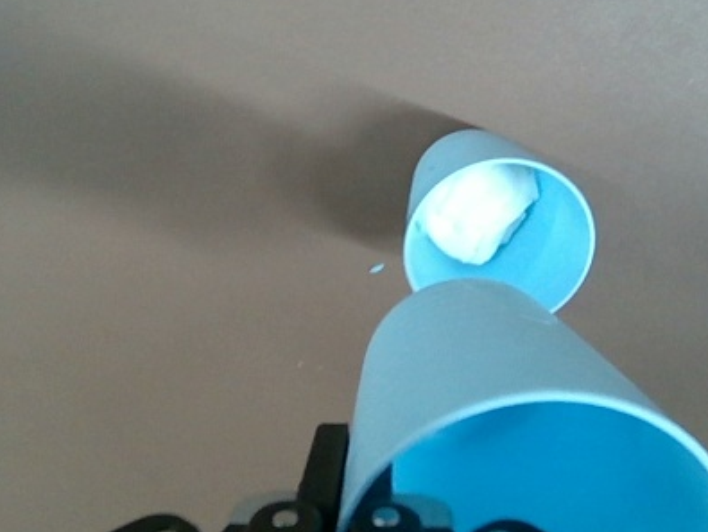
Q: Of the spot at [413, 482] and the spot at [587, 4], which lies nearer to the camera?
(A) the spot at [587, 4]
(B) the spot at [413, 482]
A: B
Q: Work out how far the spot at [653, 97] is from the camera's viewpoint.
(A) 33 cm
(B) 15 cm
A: A
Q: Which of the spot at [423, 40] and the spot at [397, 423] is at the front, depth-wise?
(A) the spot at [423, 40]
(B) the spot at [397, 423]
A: B
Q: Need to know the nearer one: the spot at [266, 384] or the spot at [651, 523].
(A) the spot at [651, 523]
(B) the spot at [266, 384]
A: A
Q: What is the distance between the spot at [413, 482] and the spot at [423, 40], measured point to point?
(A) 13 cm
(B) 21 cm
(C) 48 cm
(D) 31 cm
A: B
